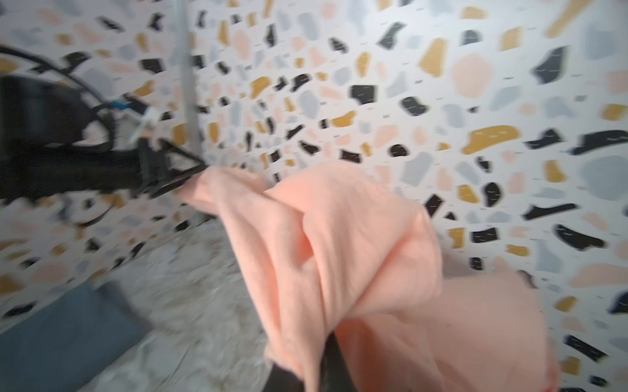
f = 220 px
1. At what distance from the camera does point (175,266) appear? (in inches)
25.5 in
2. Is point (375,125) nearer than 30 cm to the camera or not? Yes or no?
no
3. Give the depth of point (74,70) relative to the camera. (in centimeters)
48.6 cm
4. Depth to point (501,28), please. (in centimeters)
31.6 cm
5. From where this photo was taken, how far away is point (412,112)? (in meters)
0.407 m
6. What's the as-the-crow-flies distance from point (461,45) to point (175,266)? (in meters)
0.813 m
